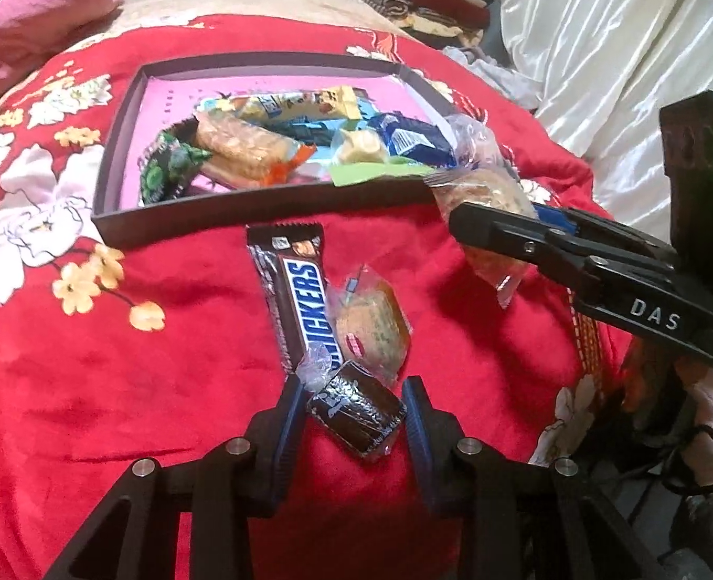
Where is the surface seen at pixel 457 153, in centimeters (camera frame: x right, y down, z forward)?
(8.1, -11.0, 23.7)

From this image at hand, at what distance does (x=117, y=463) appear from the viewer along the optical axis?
9.4cm

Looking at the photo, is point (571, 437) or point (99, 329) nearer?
point (99, 329)

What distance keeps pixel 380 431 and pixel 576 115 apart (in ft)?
5.220

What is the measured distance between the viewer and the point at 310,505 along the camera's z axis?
0.371ft

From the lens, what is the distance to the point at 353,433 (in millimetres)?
103

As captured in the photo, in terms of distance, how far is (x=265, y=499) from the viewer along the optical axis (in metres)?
0.061

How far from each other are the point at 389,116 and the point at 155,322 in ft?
0.729

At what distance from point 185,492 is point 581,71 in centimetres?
165.8

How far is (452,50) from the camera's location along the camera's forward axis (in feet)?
4.059

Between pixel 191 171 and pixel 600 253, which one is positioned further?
pixel 191 171

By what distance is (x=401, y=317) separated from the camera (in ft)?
0.508

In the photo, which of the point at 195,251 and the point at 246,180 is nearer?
the point at 195,251

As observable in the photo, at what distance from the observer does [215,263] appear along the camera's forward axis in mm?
145

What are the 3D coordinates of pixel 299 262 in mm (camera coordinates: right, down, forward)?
(-27, -13, 153)

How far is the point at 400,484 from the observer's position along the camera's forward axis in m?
0.128

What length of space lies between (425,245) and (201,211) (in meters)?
0.134
